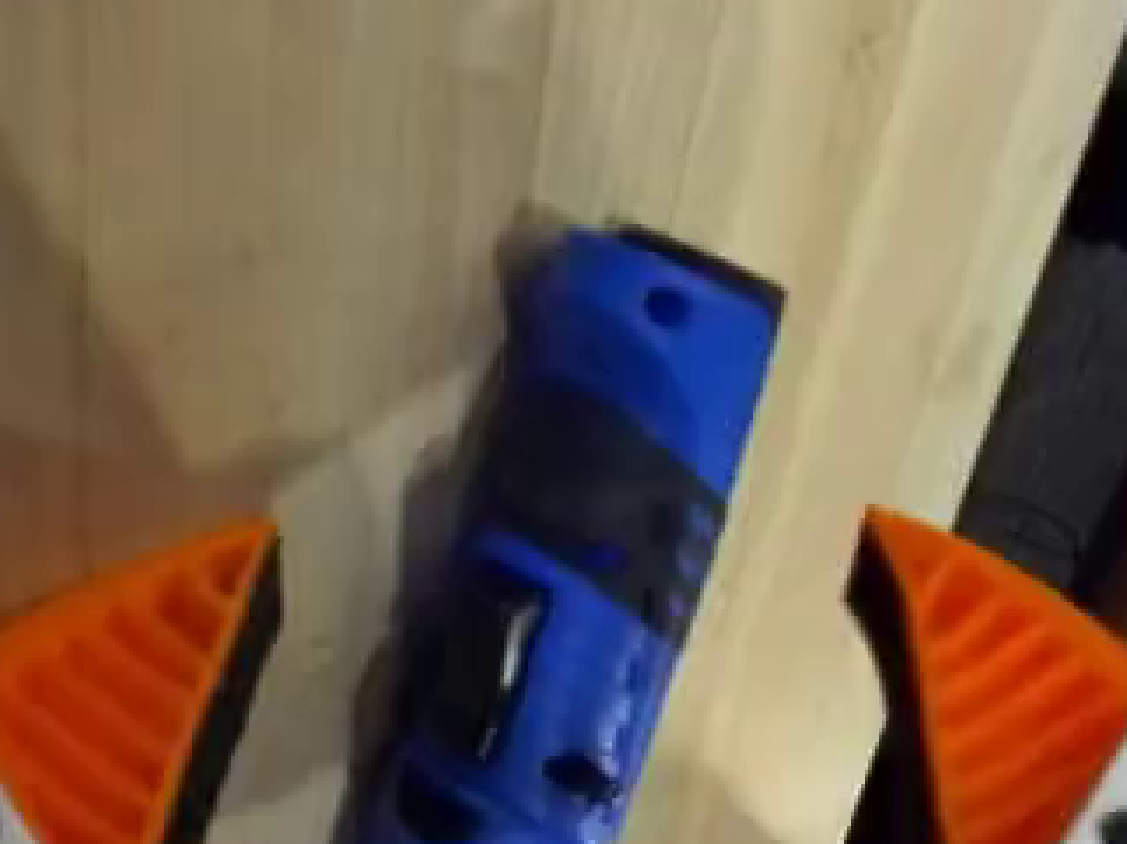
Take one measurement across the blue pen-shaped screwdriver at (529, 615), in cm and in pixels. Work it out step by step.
Real size ≈ 4.0 cm
Edge pixels: (446, 590), (677, 659)
Size in the image = √((677 - 446)² + (659 - 590)²) = 241 px
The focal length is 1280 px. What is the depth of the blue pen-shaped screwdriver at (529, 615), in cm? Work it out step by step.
Depth = focal length · real size / size in the image = 1280 · 4.0 / 241 = 21.2 cm
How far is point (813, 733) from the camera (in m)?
0.37
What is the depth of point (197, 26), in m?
0.15
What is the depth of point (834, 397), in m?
0.29
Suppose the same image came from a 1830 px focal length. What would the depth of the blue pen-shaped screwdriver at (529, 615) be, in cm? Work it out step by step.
Depth = focal length · real size / size in the image = 1830 · 4.0 / 241 = 30.4 cm
